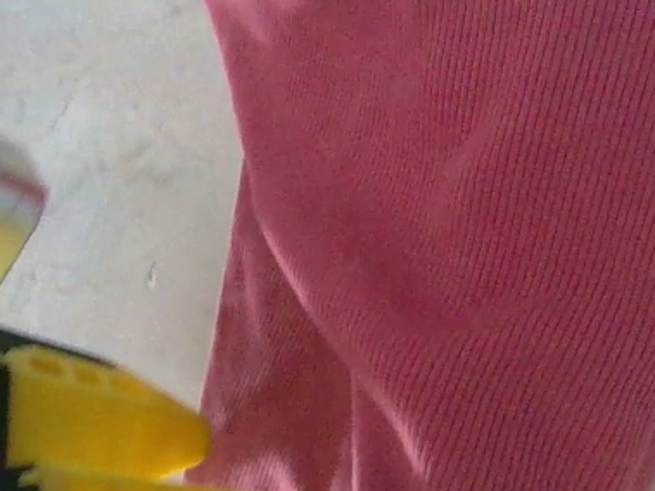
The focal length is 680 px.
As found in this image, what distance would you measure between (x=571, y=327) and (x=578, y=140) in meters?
0.039

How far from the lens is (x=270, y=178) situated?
0.198 metres

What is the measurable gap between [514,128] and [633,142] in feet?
0.082

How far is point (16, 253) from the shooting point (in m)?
0.125

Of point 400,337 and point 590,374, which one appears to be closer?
point 590,374

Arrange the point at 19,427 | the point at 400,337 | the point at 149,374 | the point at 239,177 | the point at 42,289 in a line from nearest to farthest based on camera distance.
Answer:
the point at 400,337
the point at 19,427
the point at 239,177
the point at 149,374
the point at 42,289

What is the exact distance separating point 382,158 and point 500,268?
4.6cm

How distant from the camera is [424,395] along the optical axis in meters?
0.145

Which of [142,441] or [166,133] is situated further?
[166,133]

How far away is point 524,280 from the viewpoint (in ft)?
0.473

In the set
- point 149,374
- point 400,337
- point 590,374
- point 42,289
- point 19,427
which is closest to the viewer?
point 590,374

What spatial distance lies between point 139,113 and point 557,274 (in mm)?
167

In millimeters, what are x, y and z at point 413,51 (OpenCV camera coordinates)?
(21, -47, 168)

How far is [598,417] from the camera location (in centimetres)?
13.4

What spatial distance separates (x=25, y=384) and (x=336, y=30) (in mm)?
123

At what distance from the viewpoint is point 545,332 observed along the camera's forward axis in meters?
0.140

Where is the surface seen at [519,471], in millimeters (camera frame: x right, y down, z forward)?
(41, 48, 137)

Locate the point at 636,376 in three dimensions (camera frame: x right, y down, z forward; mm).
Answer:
(63, 26, 132)

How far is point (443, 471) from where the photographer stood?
14.1 centimetres

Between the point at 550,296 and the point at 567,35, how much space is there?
0.054 metres

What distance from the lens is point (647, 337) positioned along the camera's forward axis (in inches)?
5.17

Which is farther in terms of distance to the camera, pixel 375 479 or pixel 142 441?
pixel 142 441

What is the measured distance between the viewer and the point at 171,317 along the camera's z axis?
24.9cm
